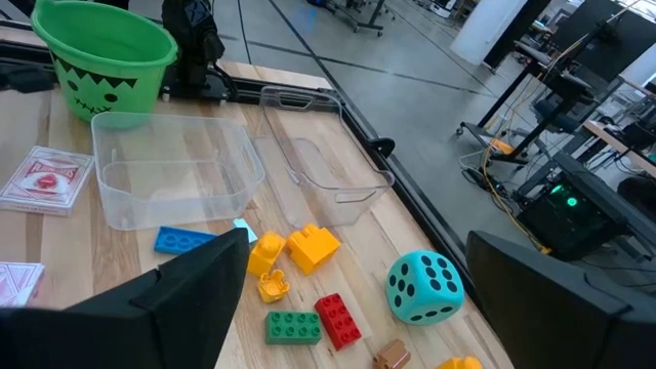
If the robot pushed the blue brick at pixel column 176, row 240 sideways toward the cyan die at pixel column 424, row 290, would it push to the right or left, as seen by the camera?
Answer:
right
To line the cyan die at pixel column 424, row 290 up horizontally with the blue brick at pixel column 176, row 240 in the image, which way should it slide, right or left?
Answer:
left
